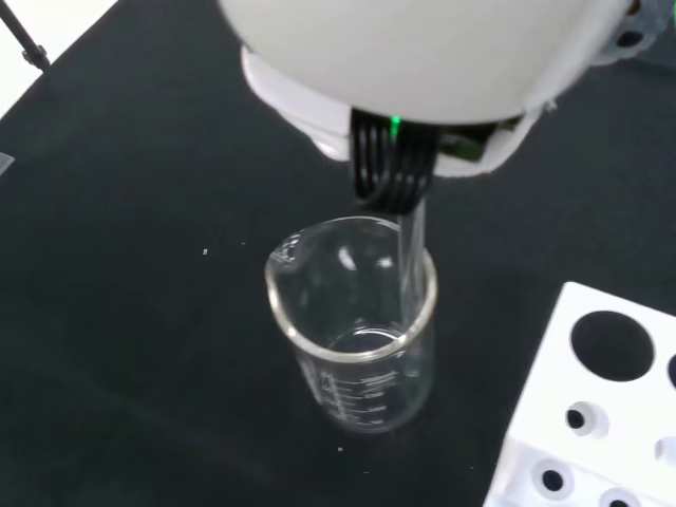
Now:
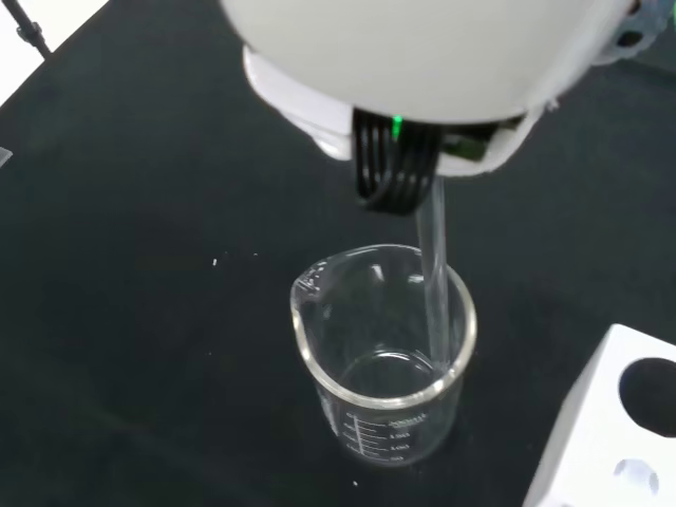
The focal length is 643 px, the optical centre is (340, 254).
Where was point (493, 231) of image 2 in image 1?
[468, 215]
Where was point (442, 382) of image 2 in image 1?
[405, 336]
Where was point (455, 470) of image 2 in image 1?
[433, 434]
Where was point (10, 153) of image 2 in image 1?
[11, 159]
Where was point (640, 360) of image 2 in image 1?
[591, 313]
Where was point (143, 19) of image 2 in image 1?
[136, 31]
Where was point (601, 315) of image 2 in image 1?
hidden
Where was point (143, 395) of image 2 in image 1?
[139, 376]
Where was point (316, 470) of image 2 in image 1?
[302, 439]
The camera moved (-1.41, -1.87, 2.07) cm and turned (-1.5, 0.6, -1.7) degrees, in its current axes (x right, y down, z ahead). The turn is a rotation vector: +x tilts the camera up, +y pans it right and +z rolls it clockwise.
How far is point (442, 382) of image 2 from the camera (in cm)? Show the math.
In image 1: (405, 336)
Lens distortion: small
Corrected for the turn = (405, 336) rotated by (1.5, -0.6, 1.7) degrees = (396, 321)
Disparity in y = 321 − 382 = -61 px
Pixels from centre = 321 − 254 = 67 px
Depth = (focal length × move down − pixels from centre × move ahead) / disparity = (643 × (-1.87) − 67 × 2.07) / (-61) = (-1202.41 − 138.69) / (-61) = -1341.1 / (-61) = 22.0 cm
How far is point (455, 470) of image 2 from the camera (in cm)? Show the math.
In image 1: (433, 434)
Lens distortion: small
Corrected for the turn = (433, 434) rotated by (1.5, -0.6, 1.7) degrees = (420, 418)
Disparity in y = 418 − 470 = -52 px
Pixels from centre = 418 − 254 = 164 px
Depth = (focal length × move down − pixels from centre × move ahead) / disparity = (643 × (-1.87) − 164 × 2.07) / (-52) = (-1202.41 − 339.48) / (-52) = -1541.89 / (-52) = 29.7 cm
